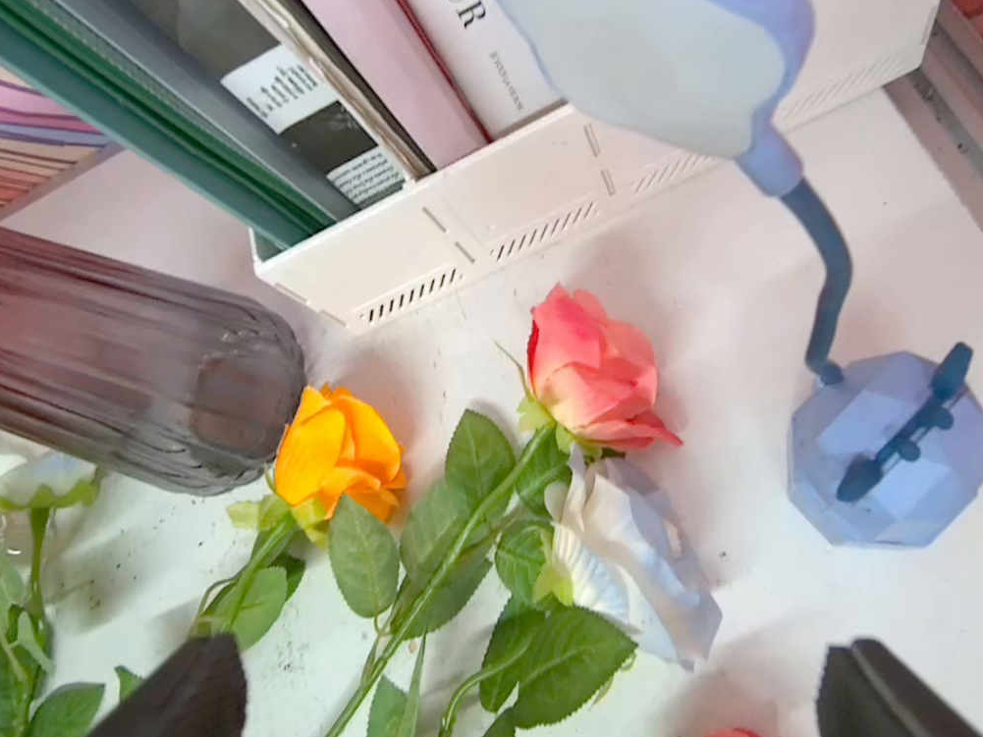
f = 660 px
Query: For a 100 mm opening, is the orange rose located at (343, 453) narrow enough?
Result: Yes
